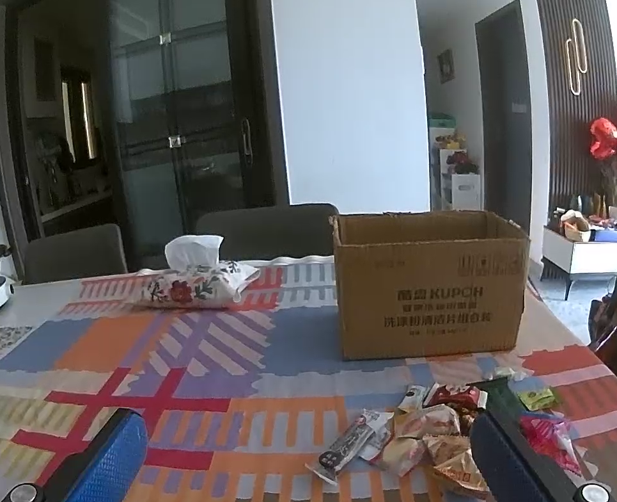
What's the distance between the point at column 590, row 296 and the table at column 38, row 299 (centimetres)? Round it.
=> around 286 cm
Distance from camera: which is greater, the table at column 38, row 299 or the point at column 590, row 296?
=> the point at column 590, row 296
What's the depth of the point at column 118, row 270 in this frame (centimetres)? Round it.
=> around 103 cm
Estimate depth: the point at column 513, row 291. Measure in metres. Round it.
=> around 0.42 m
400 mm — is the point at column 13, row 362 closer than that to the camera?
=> no
